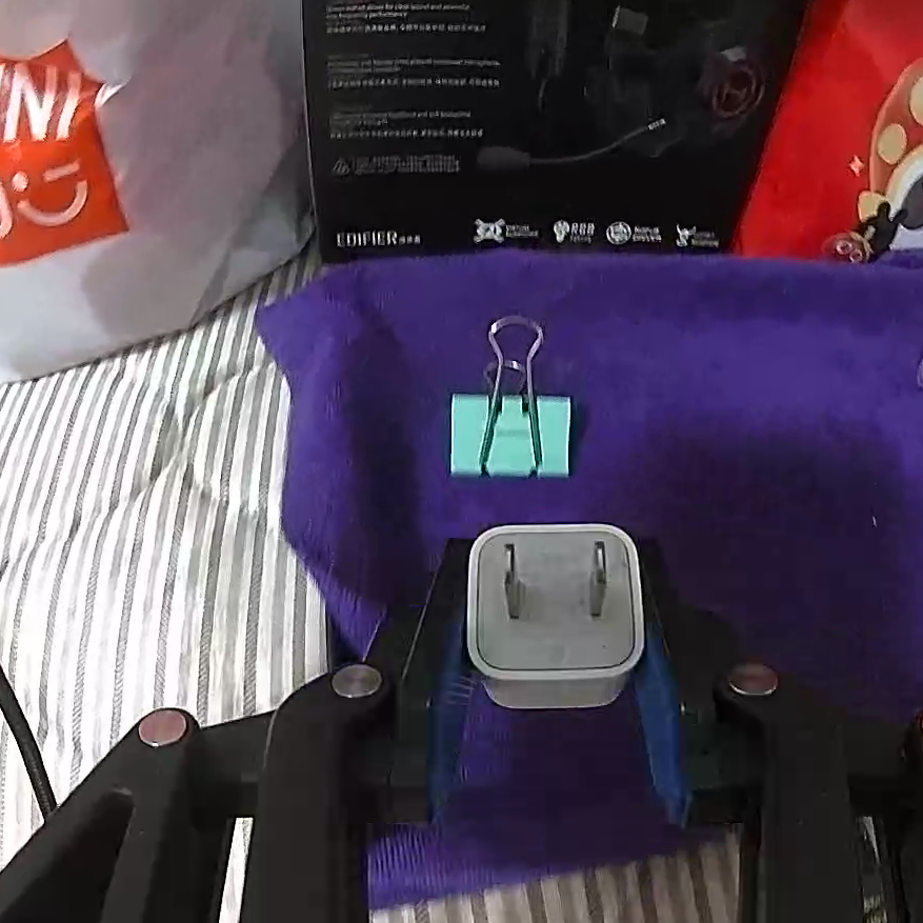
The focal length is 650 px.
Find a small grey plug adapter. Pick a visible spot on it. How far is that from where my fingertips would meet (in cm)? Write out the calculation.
Where the fingertips would meet: at (549, 560), depth ≈ 13.1 cm
Small grey plug adapter: at (552, 595), depth ≈ 9.4 cm
Ahead = object depth - fingertip depth = 9.4 - 13.1 = -3.7 cm
Right of the fingertips ≈ 0.0 cm
Down from the fingertips ≈ -0.4 cm
Distance = sqrt(ahead^2 + right^2 + down^2) = sqrt((-3.7)^2 + 0.0^2 + (-0.4)^2) = 3.7 cm
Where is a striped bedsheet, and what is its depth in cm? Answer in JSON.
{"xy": [101, 505], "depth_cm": 19.6}
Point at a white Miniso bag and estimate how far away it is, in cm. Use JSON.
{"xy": [61, 144], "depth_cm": 14.1}
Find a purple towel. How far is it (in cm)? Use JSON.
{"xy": [897, 543], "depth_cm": 22.1}
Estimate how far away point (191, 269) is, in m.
0.232
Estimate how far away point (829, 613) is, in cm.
20.0
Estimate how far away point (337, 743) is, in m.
0.063
